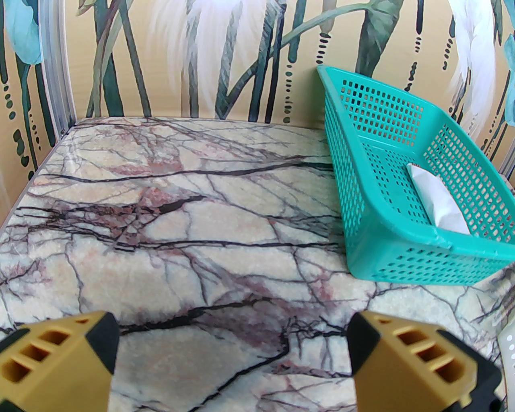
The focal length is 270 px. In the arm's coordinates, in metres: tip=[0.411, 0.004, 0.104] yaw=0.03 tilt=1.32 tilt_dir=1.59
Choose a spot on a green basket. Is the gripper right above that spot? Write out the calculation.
Green basket: pixel (380, 129)
Where the gripper would land: (214, 369)
Error right in the image ≈ 0.266 m
Error up in the image ≈ 0.318 m
Image right, in the arm's axes = (cos(yaw), sin(yaw)) = (cos(0.03), sin(0.03)) = (1.000, 0.030)
Image up, in the arm's axes = (-sin(yaw), cos(yaw)) = (-0.030, 1.000)
Move = error right · image right + error up · image up = 0.266 · (1.000, 0.030) + 0.318 · (-0.030, 1.000) = (0.256, 0.326) m
New position = tip + move = (0.411, 0.004) + (0.256, 0.326) = (0.667, 0.330) m
Length of the move = √(0.256² + 0.326²) = 0.415 m
Lined up (within 0.02 m)? 0.415 ≥ 0.02, so no
